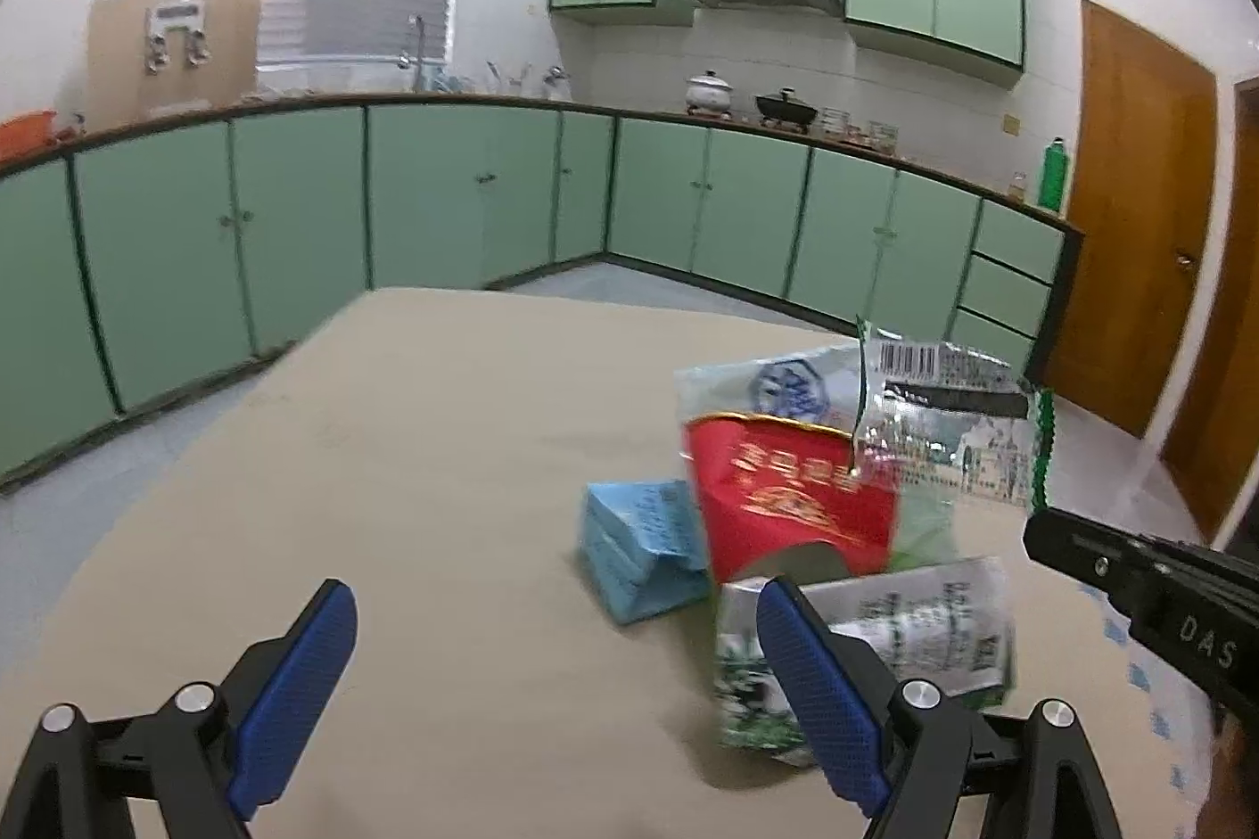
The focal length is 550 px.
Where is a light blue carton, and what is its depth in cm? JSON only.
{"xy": [636, 546], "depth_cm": 20.8}
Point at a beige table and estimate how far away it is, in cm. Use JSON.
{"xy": [377, 448], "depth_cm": 29.7}
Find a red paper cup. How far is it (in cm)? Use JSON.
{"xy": [787, 500], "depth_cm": 18.7}
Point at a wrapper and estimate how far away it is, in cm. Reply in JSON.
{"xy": [950, 431], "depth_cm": 15.4}
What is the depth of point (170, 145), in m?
0.935
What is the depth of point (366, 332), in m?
0.436
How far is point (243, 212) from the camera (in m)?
1.184
